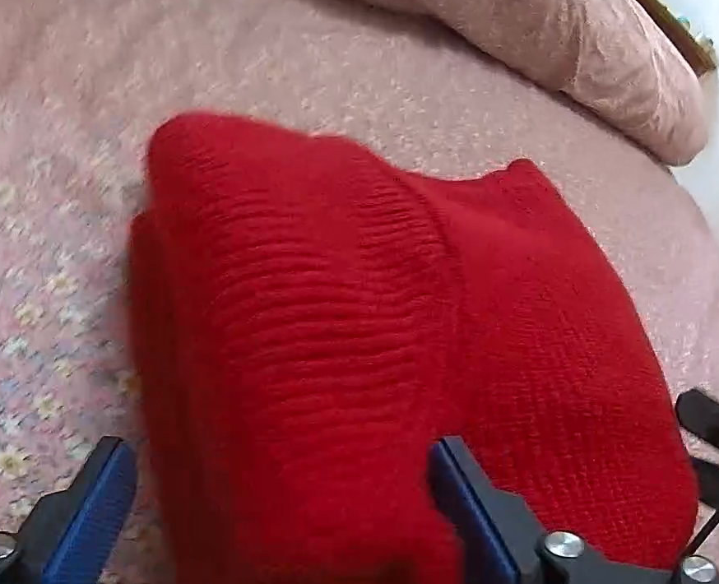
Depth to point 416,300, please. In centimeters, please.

Estimated at 14.5 centimeters.

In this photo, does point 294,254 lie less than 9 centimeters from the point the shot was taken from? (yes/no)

no

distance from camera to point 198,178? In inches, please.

I'd say 5.5 inches.

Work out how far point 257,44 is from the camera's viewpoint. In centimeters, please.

The camera is 31.5 centimeters from point 257,44.

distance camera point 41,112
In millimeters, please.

Depth: 191 millimeters.

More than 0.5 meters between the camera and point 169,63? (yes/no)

no

